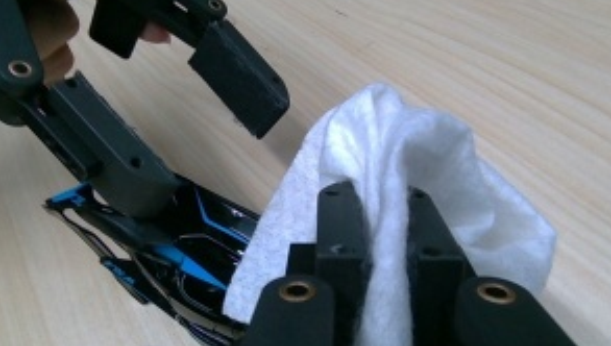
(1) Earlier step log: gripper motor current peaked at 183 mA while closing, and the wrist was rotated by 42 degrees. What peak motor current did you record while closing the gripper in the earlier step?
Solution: The gripper motor current peaked at 183 mA.
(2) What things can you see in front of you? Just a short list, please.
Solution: Cloth, black grippers, black-and-blue item, hand, wooden surface
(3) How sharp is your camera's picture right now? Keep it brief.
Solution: Slightly soft, low resolution
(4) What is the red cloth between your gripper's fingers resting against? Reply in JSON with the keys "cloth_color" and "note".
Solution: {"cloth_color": "white", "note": "The cloth is white, not red, and it is pinched between the black gripper fingers."}
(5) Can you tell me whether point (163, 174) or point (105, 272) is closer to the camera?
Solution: Point (163, 174)
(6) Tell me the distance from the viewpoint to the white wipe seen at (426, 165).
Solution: 0.096 metres
